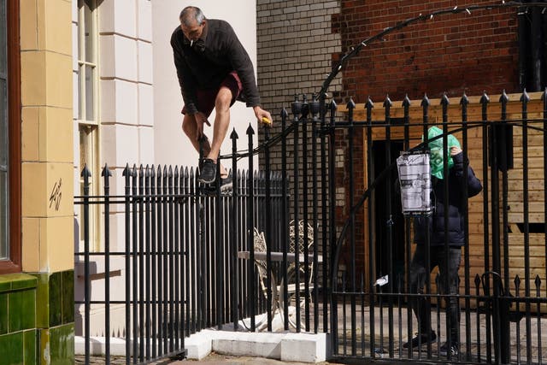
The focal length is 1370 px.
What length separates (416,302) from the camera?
1158 cm

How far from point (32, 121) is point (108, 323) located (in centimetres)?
195

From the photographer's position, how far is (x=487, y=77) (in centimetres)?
1914

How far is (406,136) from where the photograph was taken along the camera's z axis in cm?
1093

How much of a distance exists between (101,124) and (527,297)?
18.1ft

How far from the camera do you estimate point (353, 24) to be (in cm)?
2082

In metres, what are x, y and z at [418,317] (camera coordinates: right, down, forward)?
(1.18, 1.10, 11.15)

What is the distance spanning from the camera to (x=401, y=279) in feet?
36.5

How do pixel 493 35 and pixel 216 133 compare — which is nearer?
pixel 216 133

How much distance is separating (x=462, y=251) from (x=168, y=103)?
4.40m

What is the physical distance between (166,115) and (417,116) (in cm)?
372

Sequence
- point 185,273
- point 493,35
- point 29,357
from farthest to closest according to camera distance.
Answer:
point 493,35 > point 185,273 > point 29,357

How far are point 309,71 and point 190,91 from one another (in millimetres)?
8511

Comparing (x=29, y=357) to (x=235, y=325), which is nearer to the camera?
(x=29, y=357)

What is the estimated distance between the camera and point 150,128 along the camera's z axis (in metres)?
15.1

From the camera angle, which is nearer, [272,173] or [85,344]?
[85,344]

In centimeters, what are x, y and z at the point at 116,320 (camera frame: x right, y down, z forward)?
(-164, 145, 1432)

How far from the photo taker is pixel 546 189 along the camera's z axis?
10.6 metres

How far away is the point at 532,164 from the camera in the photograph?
54.3 feet

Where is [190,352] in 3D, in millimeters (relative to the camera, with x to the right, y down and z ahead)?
(-704, 1438, 11560)

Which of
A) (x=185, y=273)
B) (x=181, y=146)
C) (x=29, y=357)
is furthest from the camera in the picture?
(x=181, y=146)

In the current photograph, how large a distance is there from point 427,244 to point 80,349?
3034 mm

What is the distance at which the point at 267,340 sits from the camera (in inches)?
460
